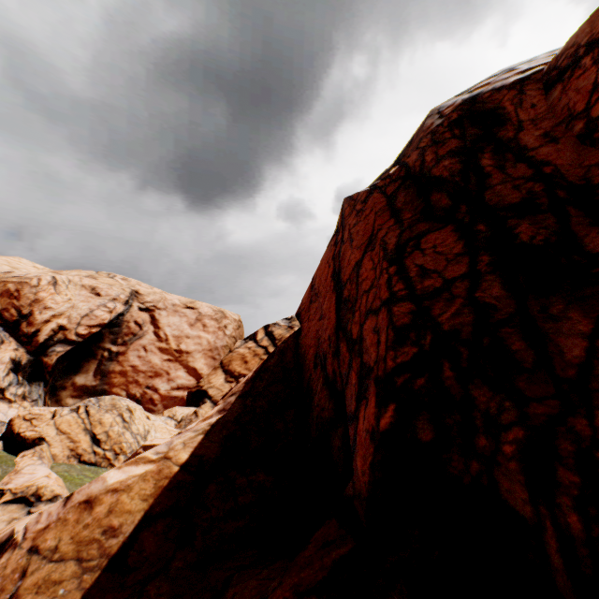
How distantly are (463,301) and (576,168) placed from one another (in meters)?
3.69

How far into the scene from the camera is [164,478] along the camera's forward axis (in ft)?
29.6

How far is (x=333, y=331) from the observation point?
9742 millimetres

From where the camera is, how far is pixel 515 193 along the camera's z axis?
6195mm

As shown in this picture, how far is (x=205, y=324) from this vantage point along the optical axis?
4153 cm

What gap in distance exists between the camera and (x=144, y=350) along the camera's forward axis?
118 feet

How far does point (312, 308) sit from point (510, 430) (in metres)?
9.32

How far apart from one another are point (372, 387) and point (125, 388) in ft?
117

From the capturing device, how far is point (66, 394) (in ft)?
103

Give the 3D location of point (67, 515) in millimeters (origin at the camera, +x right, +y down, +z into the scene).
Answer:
(-6381, 5943, 8250)

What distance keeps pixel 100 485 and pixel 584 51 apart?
1597 cm

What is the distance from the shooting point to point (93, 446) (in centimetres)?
2123

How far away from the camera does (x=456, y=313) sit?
5.29m

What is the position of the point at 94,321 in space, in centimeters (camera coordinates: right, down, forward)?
(-2272, 244, 3328)

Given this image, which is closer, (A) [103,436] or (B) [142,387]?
(A) [103,436]

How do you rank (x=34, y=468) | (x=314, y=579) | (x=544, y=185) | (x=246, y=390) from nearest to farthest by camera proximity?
(x=314, y=579), (x=544, y=185), (x=246, y=390), (x=34, y=468)

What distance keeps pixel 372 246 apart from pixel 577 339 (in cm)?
490

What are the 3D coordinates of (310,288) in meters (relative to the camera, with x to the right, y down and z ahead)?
(0.50, -0.50, 14.01)

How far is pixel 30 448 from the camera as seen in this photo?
19.8 m

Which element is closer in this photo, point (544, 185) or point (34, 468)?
point (544, 185)

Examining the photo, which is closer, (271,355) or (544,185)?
(544,185)

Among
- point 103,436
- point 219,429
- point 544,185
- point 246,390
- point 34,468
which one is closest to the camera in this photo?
point 544,185

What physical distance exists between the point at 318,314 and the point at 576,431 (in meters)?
8.83
